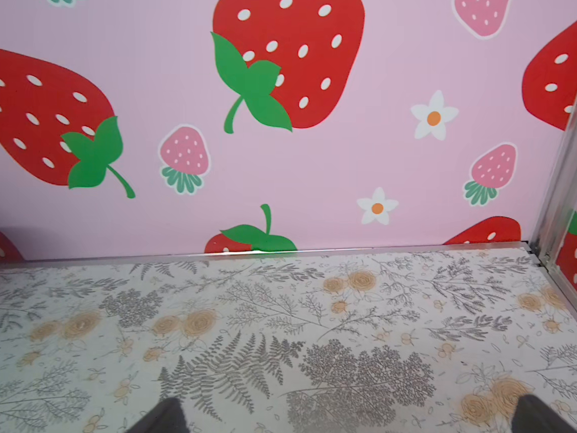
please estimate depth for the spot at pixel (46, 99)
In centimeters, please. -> Around 49.9 cm
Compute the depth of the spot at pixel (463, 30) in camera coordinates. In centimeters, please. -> Around 38.3 cm
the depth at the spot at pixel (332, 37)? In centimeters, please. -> Around 41.2 cm
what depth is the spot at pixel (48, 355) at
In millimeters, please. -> Around 445 mm
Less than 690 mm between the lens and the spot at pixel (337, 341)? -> Yes
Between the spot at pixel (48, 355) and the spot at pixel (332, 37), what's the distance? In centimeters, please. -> Around 48.0 cm
